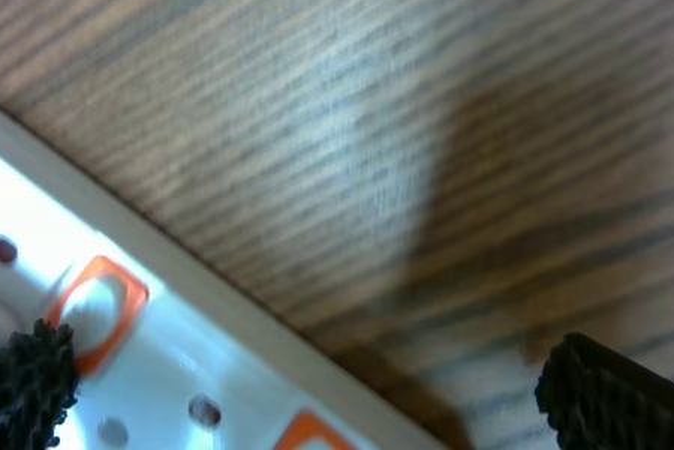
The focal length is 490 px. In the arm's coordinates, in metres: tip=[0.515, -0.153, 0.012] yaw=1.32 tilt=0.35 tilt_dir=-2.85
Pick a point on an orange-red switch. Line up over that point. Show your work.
Orange-red switch: at (96, 308)
Going straight down, the gripper lands at: (335, 313)
Offset right in the picture ≈ -0.047 m
Offset up in the picture ≈ 0.006 m
Picture right, in the arm's axes = (cos(yaw), sin(yaw)) = (cos(1.32), sin(1.32)) = (0.248, 0.969)
Picture up, in the arm's axes = (-sin(yaw), cos(yaw)) = (-0.969, 0.248)
Move = offset right × picture right + offset up × picture up = -0.047 × (0.248, 0.969) + 0.006 × (-0.969, 0.248) = (-0.017, -0.044) m
Target = tip + move = (0.515, -0.153) + (-0.017, -0.044) = (0.498, -0.197) m
Distance to move = √((-0.017)² + (-0.044)²) = 0.047 m
Already lined up (within 0.02 m)? 0.047 ≥ 0.02, so no
